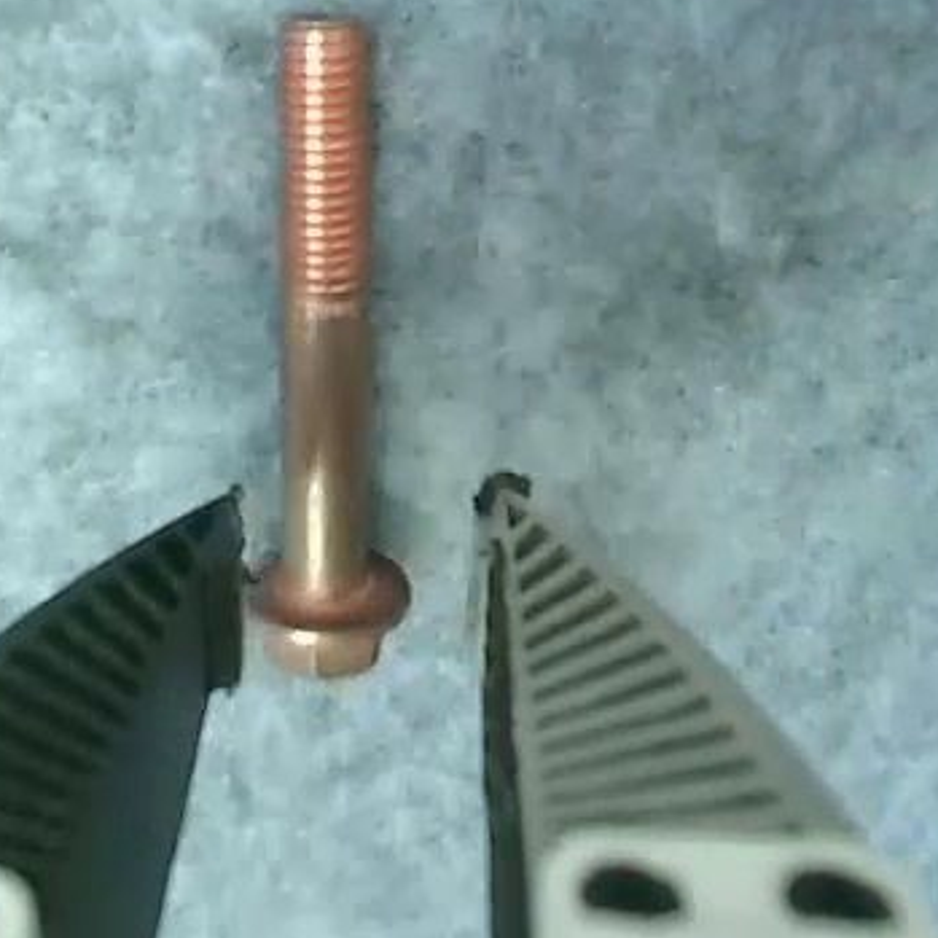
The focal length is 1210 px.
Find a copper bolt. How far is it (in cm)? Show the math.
Position in the image: (329, 331)
Endpoints: (325, 676), (359, 21)
Span in the image = √((359 - 325)² + (676 - 21)²) = 656 px
Real span ≈ 7.4 cm
Distance = focal length · real span / span in the image = 1210 · 7.4 / 656 = 13.6 cm
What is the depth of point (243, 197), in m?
0.13
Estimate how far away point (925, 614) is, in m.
0.17
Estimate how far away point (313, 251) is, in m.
0.13
